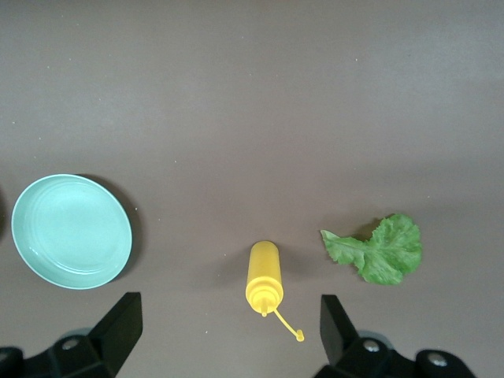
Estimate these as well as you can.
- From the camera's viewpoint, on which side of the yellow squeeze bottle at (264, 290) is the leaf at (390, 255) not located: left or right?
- left
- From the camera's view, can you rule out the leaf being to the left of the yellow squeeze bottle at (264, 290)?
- yes
